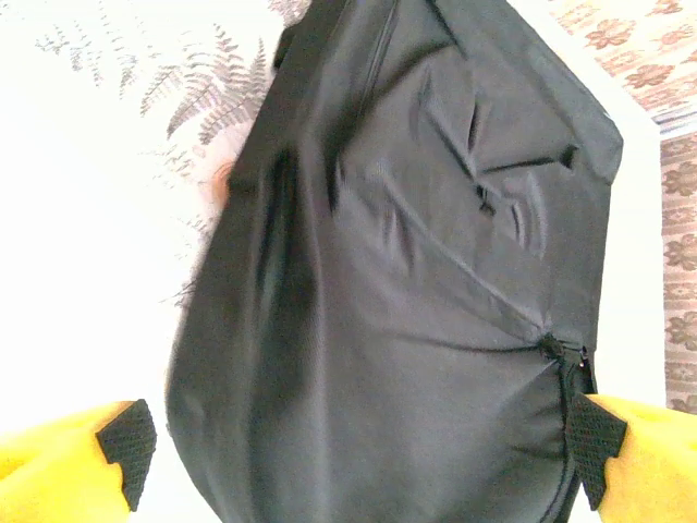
nearest to cam (the backpack at pixel column 414, row 272|the spot at pixel column 11, row 135):
spot at pixel column 11, row 135
depth to the spot at pixel column 452, row 287 (cm):
35.2
depth order the spot at pixel column 431, row 89 vs the spot at pixel column 109, row 26 - farther:
spot at pixel column 431, row 89
lens-to-spot at pixel column 68, row 185 distance (cm):
23.4
sensor-to-spot at pixel column 282, row 78 distance (cm):
30.1
the spot at pixel column 659, row 290 observed depth (cm):
71.3
the backpack at pixel column 414, row 272–the spot at pixel column 11, row 135 distance (cm):
26.4
